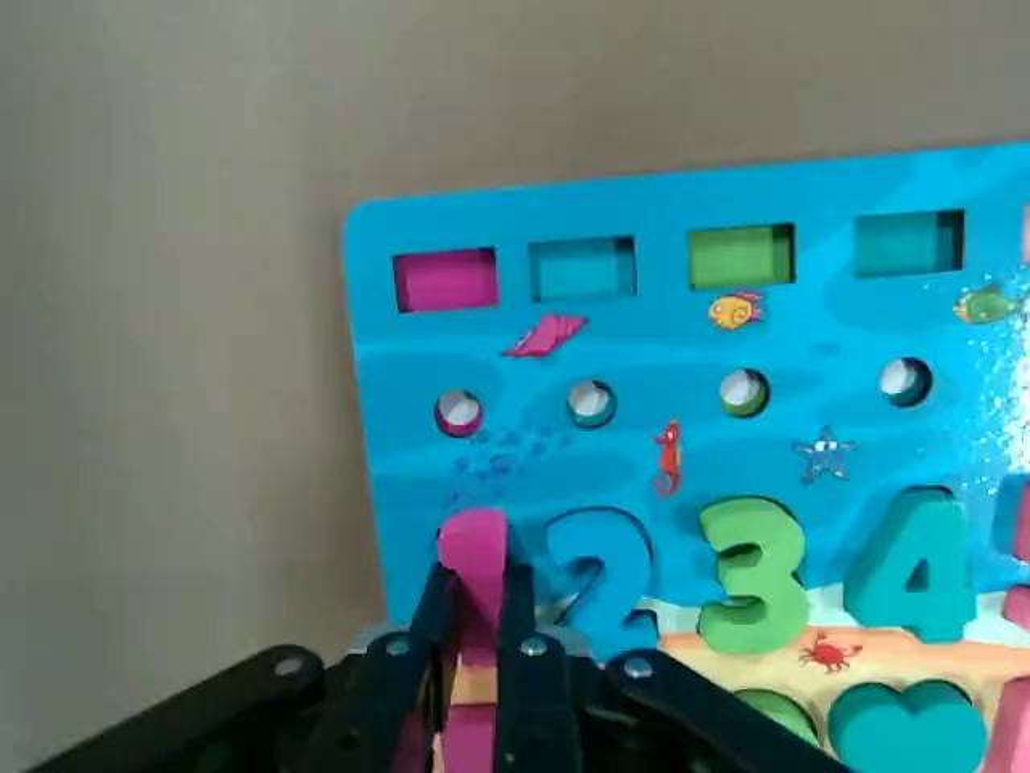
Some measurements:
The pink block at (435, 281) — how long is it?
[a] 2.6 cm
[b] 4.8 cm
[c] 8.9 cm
a

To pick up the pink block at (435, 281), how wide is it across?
1.4 cm

